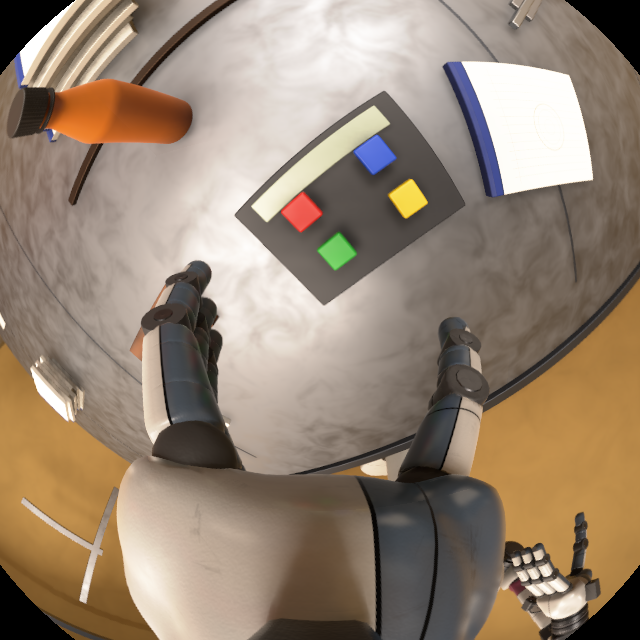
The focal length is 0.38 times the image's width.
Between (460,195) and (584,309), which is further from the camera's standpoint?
(584,309)

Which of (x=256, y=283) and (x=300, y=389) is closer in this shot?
(x=256, y=283)

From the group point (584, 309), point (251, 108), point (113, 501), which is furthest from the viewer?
point (113, 501)

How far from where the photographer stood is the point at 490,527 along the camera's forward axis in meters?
0.025

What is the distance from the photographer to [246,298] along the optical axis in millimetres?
278

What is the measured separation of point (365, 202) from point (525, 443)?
6.448 feet

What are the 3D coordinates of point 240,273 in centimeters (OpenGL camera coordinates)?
(-9.0, 5.2, -26.1)

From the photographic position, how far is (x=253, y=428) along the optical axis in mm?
440

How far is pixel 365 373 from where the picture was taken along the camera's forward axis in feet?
1.109

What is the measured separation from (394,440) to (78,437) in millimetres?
2559

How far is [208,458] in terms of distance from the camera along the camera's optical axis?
0.119 feet

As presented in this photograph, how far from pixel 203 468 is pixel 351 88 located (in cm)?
27.0

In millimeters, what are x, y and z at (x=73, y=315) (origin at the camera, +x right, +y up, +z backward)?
(-499, 9, -310)

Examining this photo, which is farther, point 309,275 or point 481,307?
point 481,307

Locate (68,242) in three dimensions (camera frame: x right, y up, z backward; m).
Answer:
(-0.412, 0.127, -0.228)

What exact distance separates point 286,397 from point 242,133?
0.364 metres

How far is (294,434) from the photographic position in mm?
442

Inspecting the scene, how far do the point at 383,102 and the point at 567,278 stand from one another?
360 mm

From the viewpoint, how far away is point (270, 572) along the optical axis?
1.7 cm

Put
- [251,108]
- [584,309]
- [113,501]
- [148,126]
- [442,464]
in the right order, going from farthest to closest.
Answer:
1. [113,501]
2. [584,309]
3. [251,108]
4. [148,126]
5. [442,464]

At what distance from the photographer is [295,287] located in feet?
0.881

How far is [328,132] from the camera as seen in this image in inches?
6.29

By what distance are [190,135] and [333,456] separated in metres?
0.617
